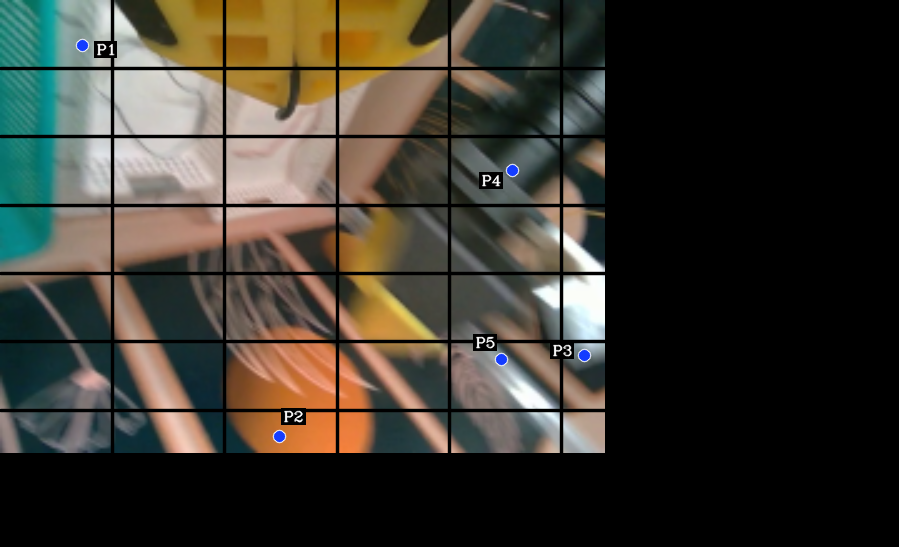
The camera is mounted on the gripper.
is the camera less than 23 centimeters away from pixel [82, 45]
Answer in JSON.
{"answer": false}
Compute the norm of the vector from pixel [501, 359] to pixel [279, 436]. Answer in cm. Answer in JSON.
{"answer_cm": 51.5}
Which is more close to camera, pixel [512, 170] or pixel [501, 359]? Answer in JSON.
{"answer": "pixel [512, 170]"}
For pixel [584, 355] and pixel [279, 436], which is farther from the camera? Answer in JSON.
{"answer": "pixel [279, 436]"}
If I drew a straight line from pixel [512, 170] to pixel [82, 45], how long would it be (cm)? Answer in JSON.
{"answer_cm": 48.4}
